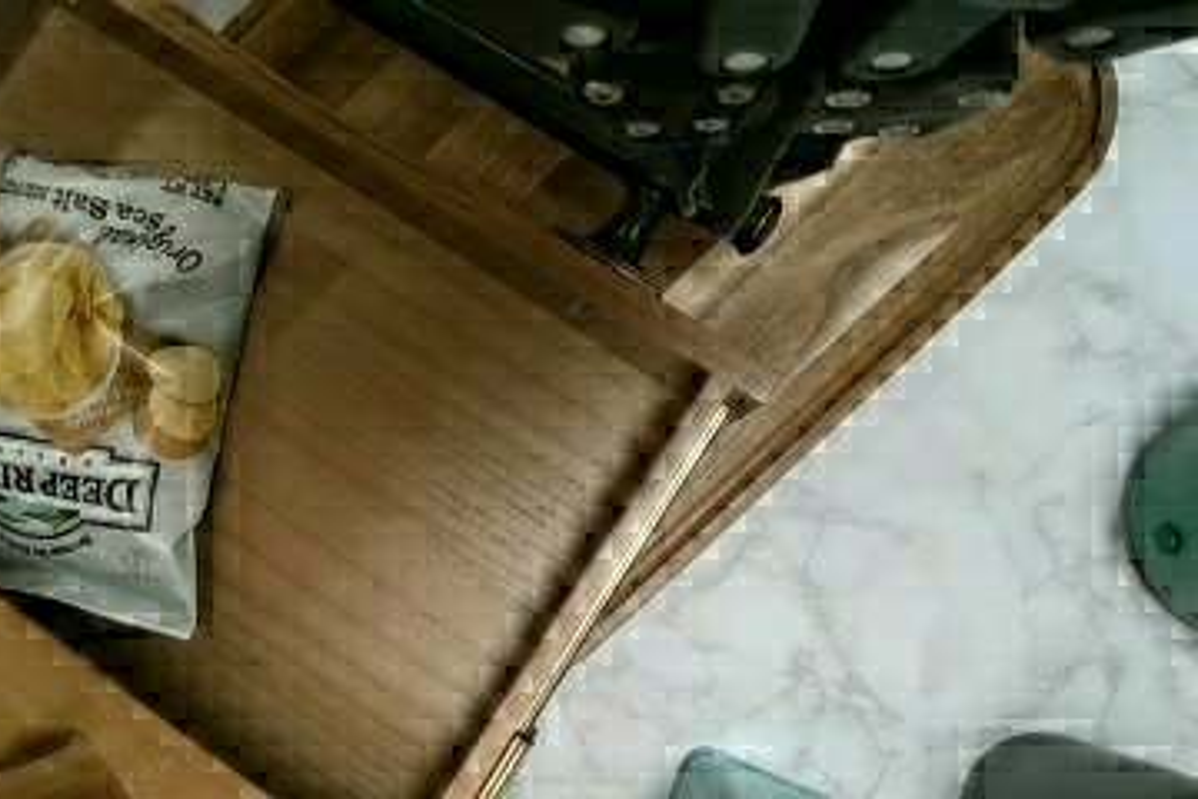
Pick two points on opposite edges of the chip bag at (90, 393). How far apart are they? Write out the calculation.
Physical span ≈ 17.2 cm
Edges: (52, 599), (132, 170)
Span in the image = sqrt((132 - 52)^2 + (599 - 170)^2) = 436 px
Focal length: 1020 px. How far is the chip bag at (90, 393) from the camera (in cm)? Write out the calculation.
Distance from the camera = focal length * physical span / span in the image = 1020 * 17.2 / 436 = 40.2 cm
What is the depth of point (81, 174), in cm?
40.8
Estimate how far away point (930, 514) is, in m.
0.440
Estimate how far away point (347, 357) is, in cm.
43.4
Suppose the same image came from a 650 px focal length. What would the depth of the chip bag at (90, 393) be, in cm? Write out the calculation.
Distance from the camera = focal length * physical span / span in the image = 650 * 17.2 / 436 = 25.6 cm
